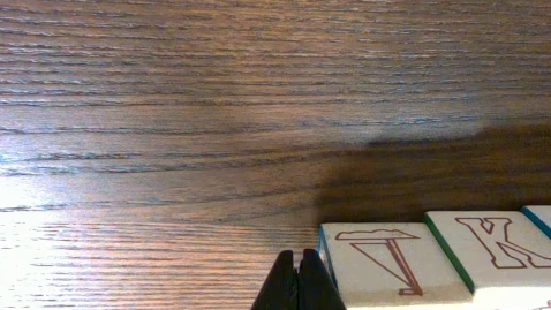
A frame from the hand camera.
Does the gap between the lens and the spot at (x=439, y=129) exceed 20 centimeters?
No
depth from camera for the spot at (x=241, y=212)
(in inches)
4 inches
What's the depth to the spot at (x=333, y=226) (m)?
0.11 meters
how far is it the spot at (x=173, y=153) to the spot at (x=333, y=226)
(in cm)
5 centimeters
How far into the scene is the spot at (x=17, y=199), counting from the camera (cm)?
10 centimeters
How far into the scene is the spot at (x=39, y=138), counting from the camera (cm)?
9 centimeters
